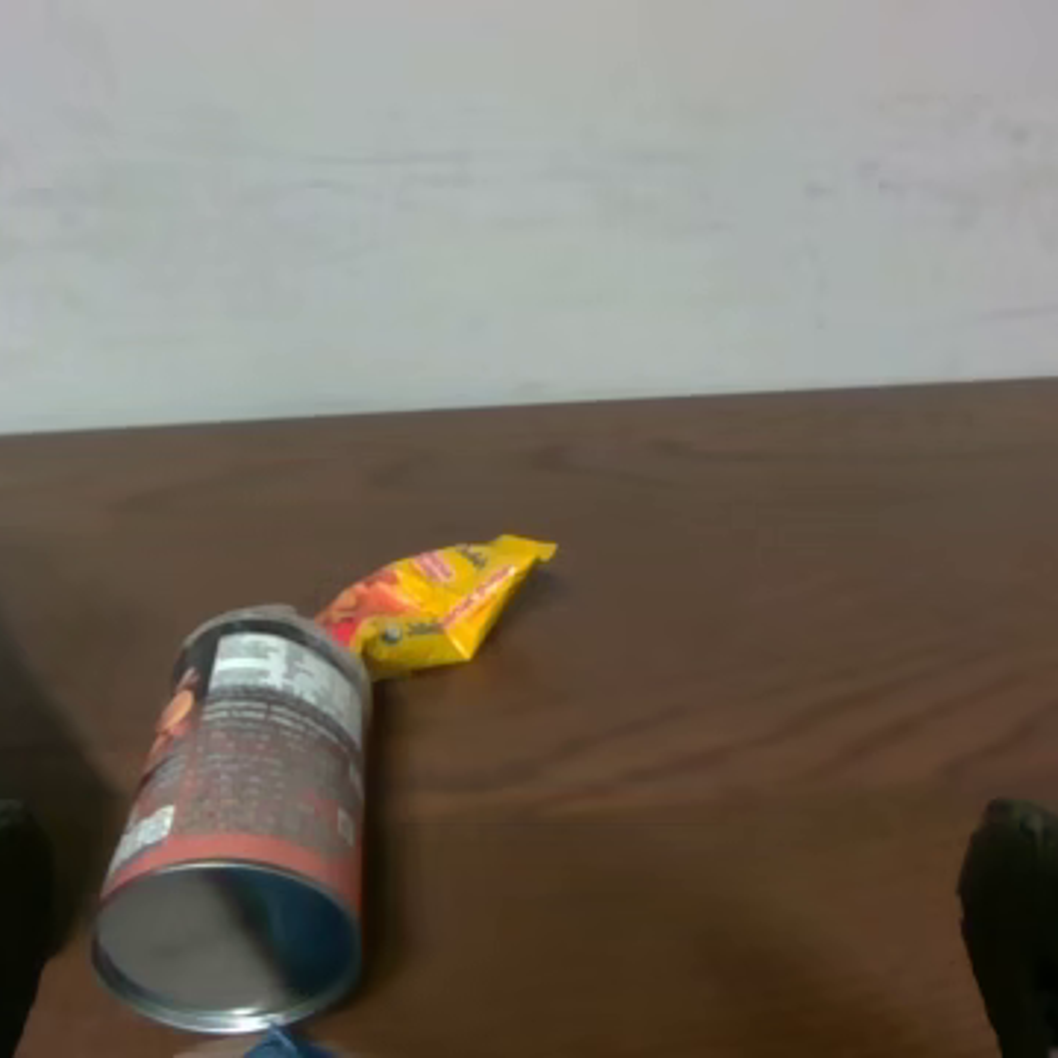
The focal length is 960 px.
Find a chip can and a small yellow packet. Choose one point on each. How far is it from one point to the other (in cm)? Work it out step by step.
Chip can: pixel (224, 936), depth: about 23.3 cm
Small yellow packet: pixel (415, 615), depth: about 37.5 cm
Gap across the image: about 7.4 cm
Depth gap = 37.5 - 23.3 = 14.2 cm
Total distance = sqrt(gap across the image^2 + depth gap^2) = sqrt(7.4^2 + 14.2^2) = 16.0 cm
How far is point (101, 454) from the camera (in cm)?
56.1
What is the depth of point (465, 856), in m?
0.305
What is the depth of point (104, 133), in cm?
50.9
